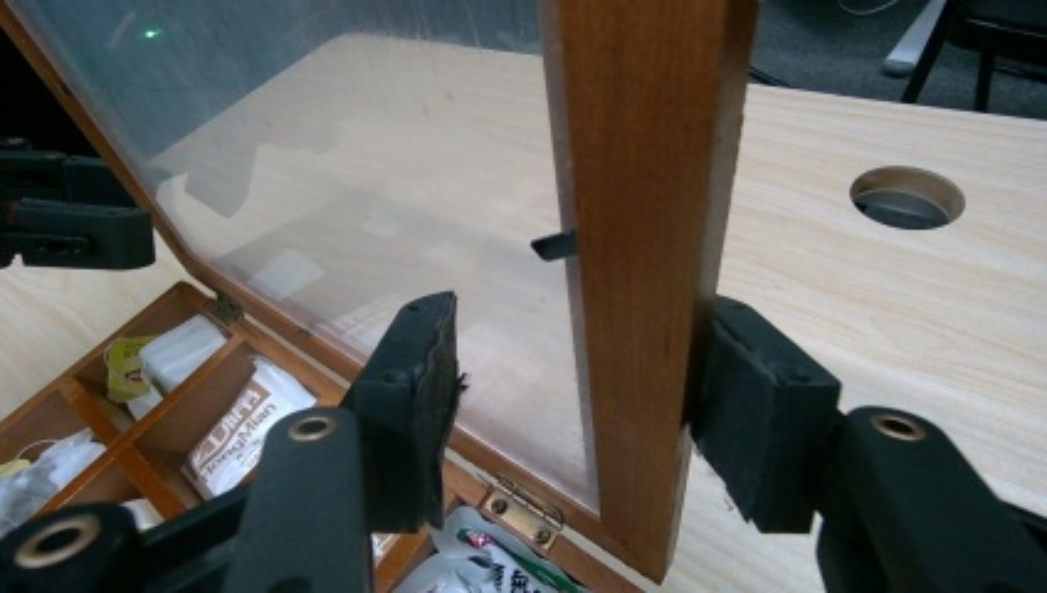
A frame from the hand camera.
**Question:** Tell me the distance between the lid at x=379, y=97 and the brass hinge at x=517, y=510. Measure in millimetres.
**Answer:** 125 millimetres

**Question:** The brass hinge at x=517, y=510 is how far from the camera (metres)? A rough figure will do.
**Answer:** 0.16 metres

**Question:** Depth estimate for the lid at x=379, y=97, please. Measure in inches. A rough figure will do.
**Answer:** 3 inches

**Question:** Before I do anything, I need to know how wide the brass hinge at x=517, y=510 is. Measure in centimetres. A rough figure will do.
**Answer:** 1 centimetre

